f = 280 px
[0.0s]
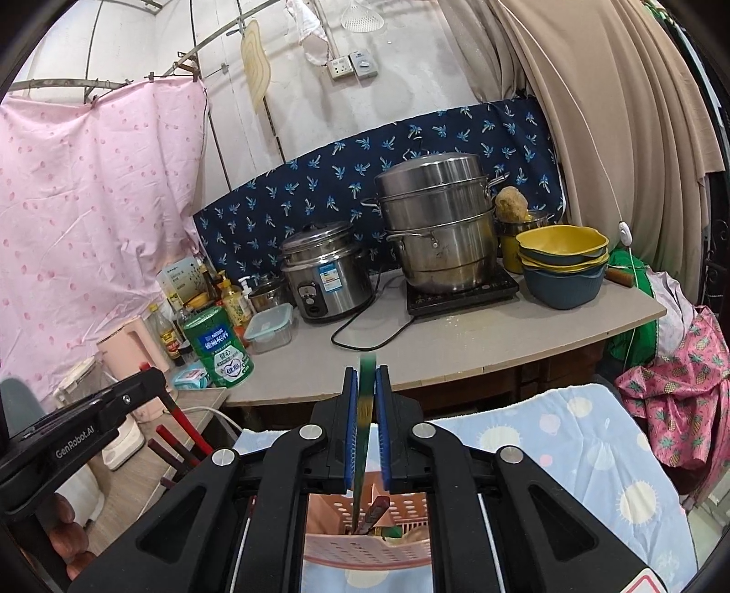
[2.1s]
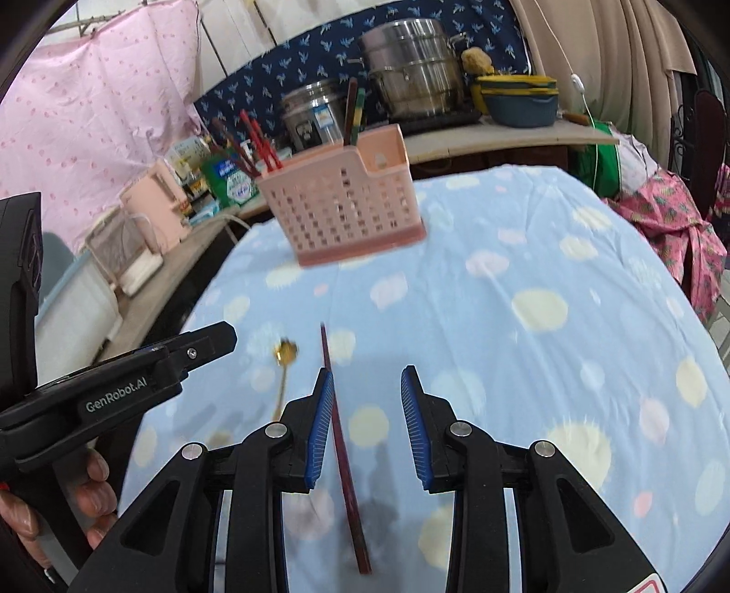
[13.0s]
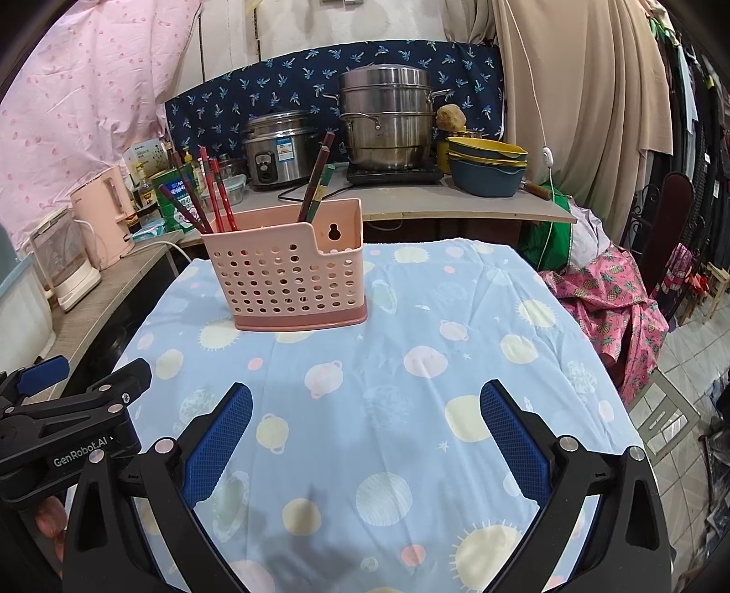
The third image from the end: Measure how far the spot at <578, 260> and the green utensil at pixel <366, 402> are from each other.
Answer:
21.8 inches
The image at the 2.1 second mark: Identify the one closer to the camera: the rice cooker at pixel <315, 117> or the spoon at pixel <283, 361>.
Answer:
the spoon
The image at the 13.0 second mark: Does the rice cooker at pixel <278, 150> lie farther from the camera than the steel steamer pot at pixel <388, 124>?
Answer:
yes
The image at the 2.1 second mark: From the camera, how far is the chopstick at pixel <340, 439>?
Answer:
8.1 inches
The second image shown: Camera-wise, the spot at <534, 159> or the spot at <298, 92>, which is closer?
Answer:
the spot at <534, 159>
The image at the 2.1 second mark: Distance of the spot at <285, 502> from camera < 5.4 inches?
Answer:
no
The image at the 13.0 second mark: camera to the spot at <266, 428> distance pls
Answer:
9.8 inches
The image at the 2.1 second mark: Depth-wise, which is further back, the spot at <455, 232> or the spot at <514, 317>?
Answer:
the spot at <455, 232>
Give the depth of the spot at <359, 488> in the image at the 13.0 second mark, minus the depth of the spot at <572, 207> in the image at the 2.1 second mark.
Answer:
-4.3 inches
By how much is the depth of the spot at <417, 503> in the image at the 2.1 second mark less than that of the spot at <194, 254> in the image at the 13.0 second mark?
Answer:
19.7 inches
